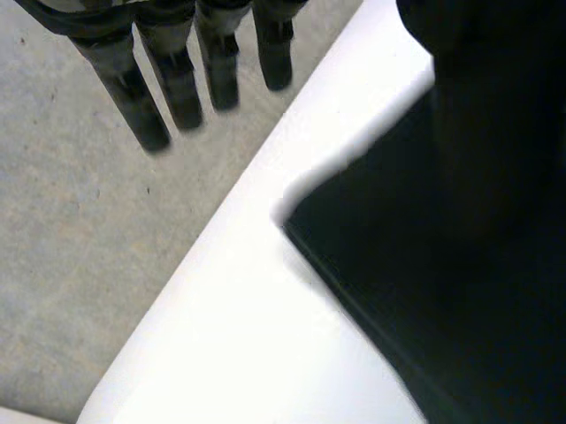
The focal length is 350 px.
[request] What distance is the spot at pixel [270, 116] from the camera at, in centimetres?
[reply] approximately 54.2 cm
[request] What distance is the spot at pixel [206, 94] from the camera at, in centimetres?
[reply] approximately 50.4 cm
[request] What distance is the spot at pixel [161, 252] from the camera at, in centimetres?
[reply] approximately 52.1 cm
[request] What distance is the spot at pixel [87, 236] from the camera at, in centimetres?
[reply] approximately 48.2 cm
[request] What distance is the spot at pixel [106, 287] from the camera at, in centimetres?
[reply] approximately 50.4 cm
